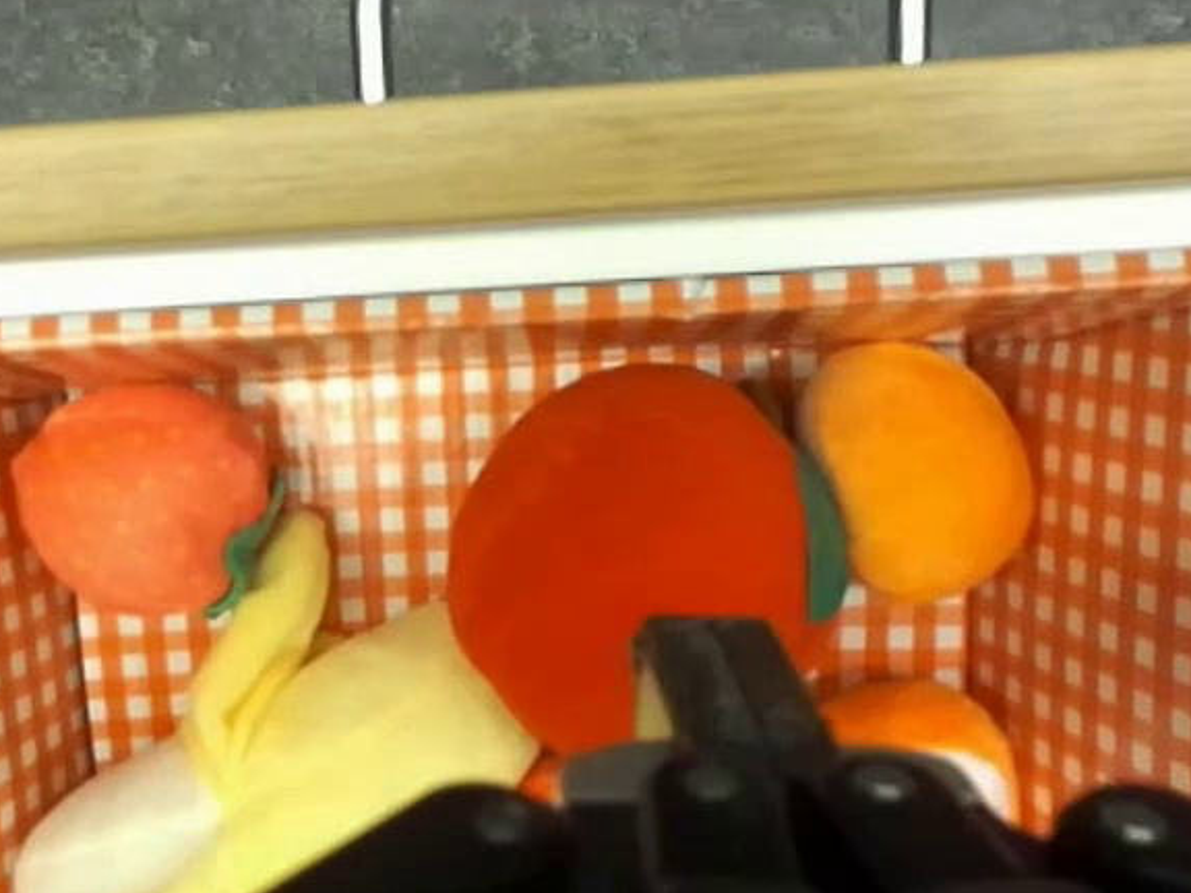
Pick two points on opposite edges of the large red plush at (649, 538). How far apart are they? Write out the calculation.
Actual size ≈ 6.6 cm
Edges: (451, 621), (795, 479)
Size in pixels = √((795 − 451)² + (621 − 479)²) = 372 px
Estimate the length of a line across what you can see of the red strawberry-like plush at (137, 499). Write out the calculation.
Actual size ≈ 5.6 cm
Edges: (15, 499), (273, 499)
Size in pixels = 273 − 15 = 258 px
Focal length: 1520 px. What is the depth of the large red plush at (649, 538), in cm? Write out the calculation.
Depth = focal length × actual size / size in pixels = 1520 × 6.6 / 372 = 27.0 cm
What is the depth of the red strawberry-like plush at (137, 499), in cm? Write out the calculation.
Depth = focal length × actual size / size in pixels = 1520 × 5.6 / 258 = 33.0 cm
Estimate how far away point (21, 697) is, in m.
0.344
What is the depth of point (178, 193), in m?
0.236
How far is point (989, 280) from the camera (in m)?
0.250
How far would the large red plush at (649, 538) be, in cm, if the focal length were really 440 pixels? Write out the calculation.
Depth = focal length × actual size / size in pixels = 440 × 6.6 / 372 = 7.8 cm
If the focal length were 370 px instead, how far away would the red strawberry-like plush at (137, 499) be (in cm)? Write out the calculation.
Depth = focal length × actual size / size in pixels = 370 × 5.6 / 258 = 8.0 cm
